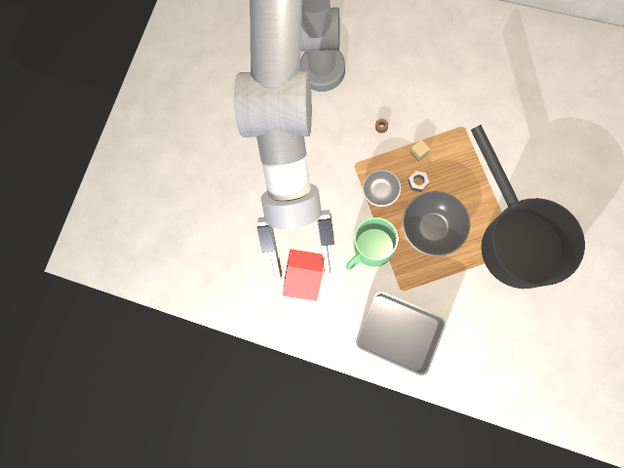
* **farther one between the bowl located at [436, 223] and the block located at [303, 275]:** The bowl.
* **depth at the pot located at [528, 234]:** 40.1 inches.
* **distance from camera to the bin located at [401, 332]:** 39.5 inches.
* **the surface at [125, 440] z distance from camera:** 65.9 inches.
